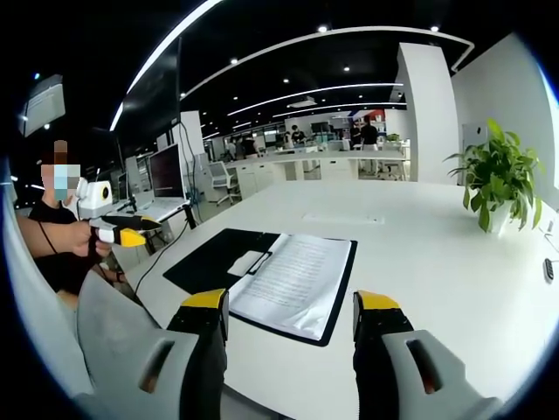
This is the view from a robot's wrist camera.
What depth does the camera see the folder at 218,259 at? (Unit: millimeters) 498
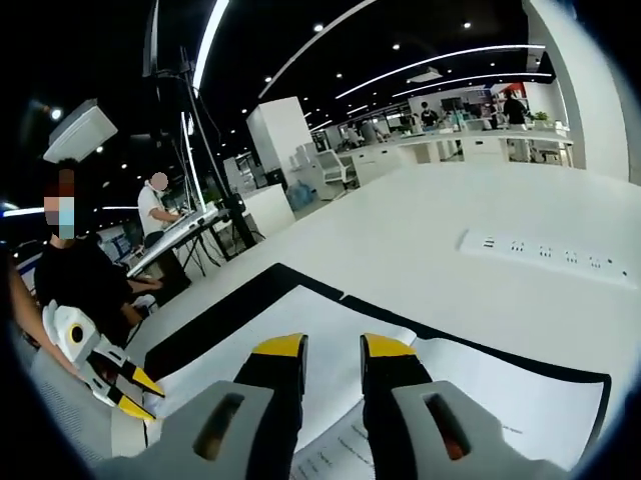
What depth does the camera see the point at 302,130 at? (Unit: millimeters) 4187
